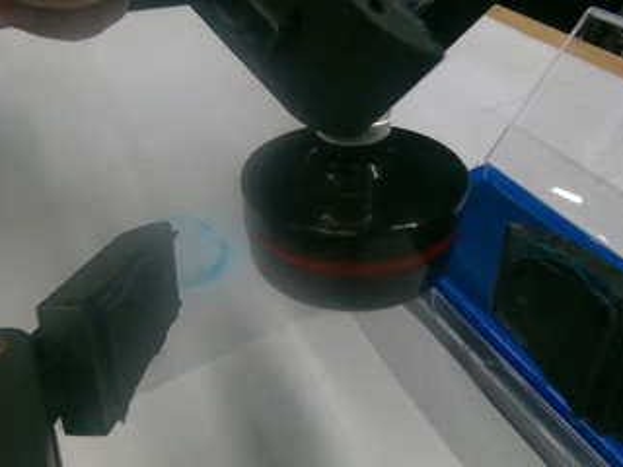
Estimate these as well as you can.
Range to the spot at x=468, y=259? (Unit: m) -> Its depth is about 0.185 m.
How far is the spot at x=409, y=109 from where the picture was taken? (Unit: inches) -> Estimated at 11.8 in.
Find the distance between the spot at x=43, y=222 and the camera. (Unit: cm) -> 20.1 cm.
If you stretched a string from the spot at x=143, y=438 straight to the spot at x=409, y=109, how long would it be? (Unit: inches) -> Somewhere around 10.1 in.
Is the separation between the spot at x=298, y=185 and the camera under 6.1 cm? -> no
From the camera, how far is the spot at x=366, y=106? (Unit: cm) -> 7.0 cm from the camera.
